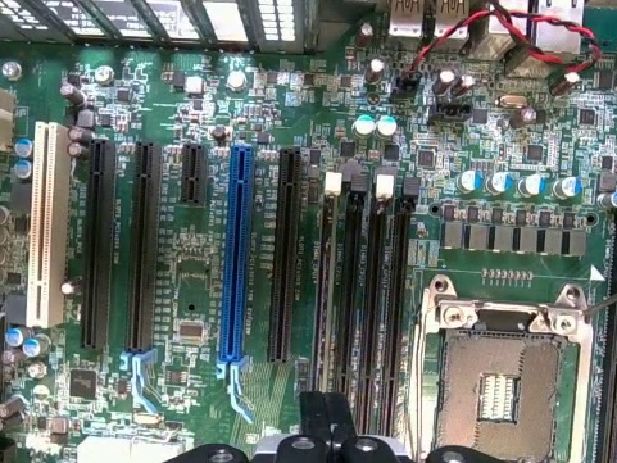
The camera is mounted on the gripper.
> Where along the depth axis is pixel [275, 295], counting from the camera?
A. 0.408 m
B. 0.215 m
B
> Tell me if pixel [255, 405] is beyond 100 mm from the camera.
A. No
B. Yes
B
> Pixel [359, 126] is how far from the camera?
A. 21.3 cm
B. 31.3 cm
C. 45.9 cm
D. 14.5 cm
A
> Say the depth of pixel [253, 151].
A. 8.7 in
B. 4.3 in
A
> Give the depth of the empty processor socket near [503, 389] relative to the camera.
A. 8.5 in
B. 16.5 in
A
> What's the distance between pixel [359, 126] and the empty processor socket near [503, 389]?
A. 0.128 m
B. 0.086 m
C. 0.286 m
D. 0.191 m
A
